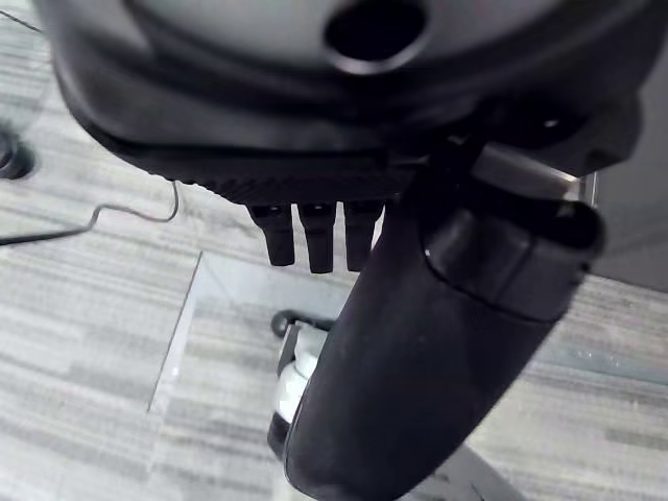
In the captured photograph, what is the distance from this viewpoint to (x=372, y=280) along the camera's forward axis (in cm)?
6.1

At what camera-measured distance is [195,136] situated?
0.06m

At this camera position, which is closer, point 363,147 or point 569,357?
point 363,147

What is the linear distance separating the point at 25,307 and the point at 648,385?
1.27 m

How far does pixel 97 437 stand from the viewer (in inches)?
23.70

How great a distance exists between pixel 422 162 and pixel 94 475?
2.747ft

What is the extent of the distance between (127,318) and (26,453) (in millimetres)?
316

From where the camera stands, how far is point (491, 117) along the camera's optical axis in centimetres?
4.8

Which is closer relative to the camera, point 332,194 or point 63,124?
point 332,194

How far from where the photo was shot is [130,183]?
68.6 cm

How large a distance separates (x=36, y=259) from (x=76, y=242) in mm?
90

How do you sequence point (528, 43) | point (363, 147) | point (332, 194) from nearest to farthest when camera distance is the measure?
point (528, 43) < point (363, 147) < point (332, 194)

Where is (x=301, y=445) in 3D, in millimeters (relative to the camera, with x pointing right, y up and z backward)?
(-12, -46, -80)

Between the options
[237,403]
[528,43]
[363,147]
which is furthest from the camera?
[237,403]

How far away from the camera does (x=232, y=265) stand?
25.83 inches

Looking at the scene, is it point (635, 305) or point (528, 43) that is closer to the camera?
point (528, 43)

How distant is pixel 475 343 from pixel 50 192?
0.93m

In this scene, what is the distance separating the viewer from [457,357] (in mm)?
51

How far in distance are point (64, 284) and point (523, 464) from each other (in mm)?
972

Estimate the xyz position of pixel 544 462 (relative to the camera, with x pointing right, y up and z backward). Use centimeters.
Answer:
(37.0, -37.8, -60.0)

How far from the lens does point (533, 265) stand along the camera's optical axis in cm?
4.1

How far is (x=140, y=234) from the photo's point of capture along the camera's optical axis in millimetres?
666

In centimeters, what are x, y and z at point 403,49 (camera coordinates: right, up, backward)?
(0.8, 2.9, -4.4)
